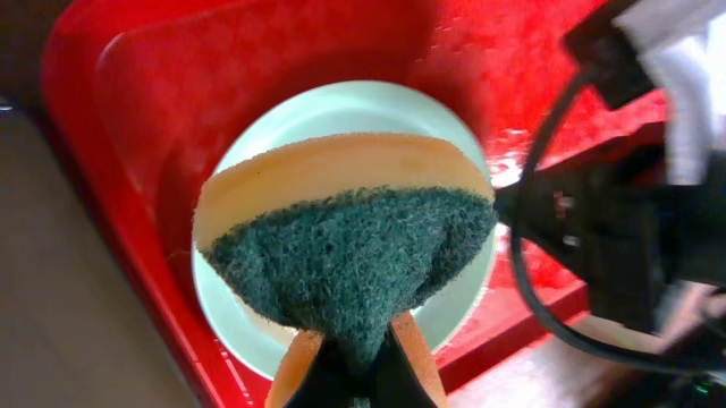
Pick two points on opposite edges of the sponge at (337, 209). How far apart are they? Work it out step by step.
True span ≈ 4.5 cm
Edges: (277, 147), (425, 301)
Apparent span = √((425 - 277)² + (301 - 147)²) = 214 px
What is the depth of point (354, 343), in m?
0.075
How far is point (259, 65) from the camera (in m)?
0.196
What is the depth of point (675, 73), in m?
0.137
